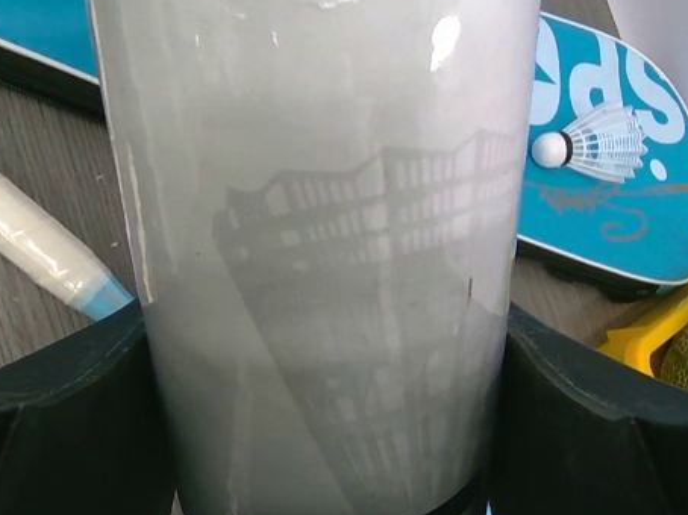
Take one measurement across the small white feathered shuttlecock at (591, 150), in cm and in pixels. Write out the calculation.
True size: about 5.4 cm
Edges: (576, 120), (607, 181)
Size in the image = sqrt((607 - 576)^2 + (181 - 120)^2) = 68 px
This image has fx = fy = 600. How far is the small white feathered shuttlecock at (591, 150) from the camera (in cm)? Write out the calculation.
Depth = focal length * true size / size in the image = 600 * 5.4 / 68 = 47.6 cm
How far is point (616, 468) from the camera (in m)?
0.065
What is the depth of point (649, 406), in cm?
7.0
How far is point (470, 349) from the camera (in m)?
0.089
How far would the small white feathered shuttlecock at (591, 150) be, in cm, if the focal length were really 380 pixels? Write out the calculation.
Depth = focal length * true size / size in the image = 380 * 5.4 / 68 = 30.2 cm
